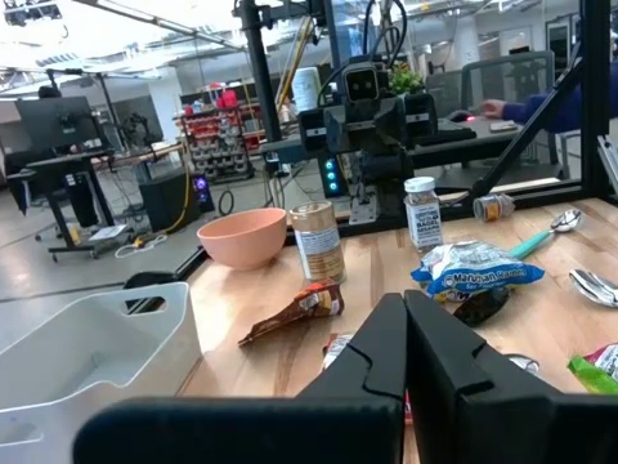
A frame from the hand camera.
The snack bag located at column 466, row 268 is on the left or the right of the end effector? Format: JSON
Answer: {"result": "right"}
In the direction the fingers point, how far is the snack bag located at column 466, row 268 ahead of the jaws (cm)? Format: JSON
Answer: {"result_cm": 30.9}
